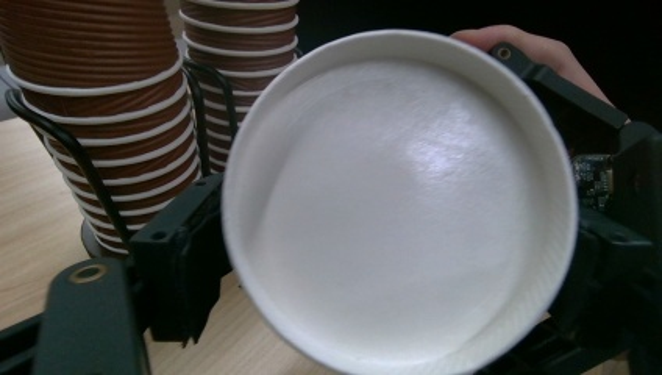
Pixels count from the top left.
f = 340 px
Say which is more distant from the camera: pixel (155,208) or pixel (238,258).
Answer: pixel (155,208)
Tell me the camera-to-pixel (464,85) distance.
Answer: 8.3 centimetres
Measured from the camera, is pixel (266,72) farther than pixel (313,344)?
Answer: yes
